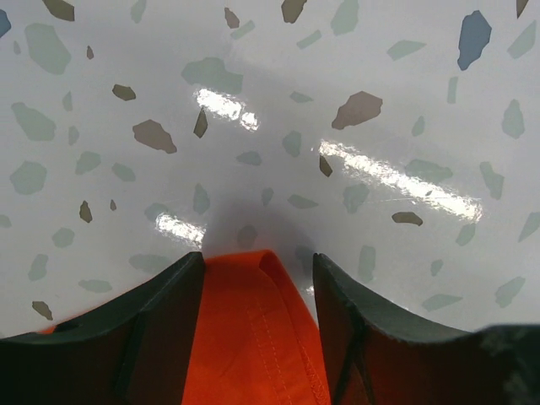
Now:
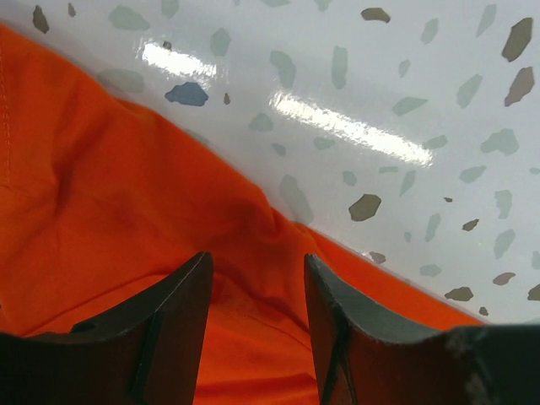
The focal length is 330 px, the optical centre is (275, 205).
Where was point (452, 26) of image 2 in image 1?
[491, 231]
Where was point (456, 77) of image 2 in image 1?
[495, 278]
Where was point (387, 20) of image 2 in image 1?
[420, 223]
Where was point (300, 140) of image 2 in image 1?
hidden
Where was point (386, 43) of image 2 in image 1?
[417, 244]
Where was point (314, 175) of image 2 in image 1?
hidden
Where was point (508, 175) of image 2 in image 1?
out of view
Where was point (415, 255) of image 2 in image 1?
out of view
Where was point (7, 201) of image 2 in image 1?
hidden
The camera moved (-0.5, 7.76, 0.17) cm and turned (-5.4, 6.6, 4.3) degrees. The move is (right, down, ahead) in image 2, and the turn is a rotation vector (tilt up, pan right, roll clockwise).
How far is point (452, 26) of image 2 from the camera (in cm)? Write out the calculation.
In image 1: (491, 231)
Lens distortion: small
With the camera's turn undone = (491, 231) rotated by (5.4, -6.6, -4.3) degrees = (440, 185)
Shift in y = 185 − 26 = 159 px
Pixels from centre = 185 − 205 = -20 px
Depth = (focal length × move down − pixels from centre × move ahead) ÷ shift = (330 × 7.76 − (-20) × 0.17) ÷ 159 = (2560.8 − (-3.4)) ÷ 159 = 2564.2 ÷ 159 = 16.1 cm
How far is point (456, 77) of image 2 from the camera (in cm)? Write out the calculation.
In image 1: (495, 278)
Lens distortion: small
With the camera's turn undone = (495, 278) rotated by (5.4, -6.6, -4.3) degrees = (445, 228)
Shift in y = 228 − 77 = 151 px
Pixels from centre = 228 − 205 = 23 px
Depth = (focal length × move down − pixels from centre × move ahead) ÷ shift = (330 × 7.76 − 23 × 0.17) ÷ 151 = (2560.8 − 3.91) ÷ 151 = 2556.89 ÷ 151 = 16.9 cm
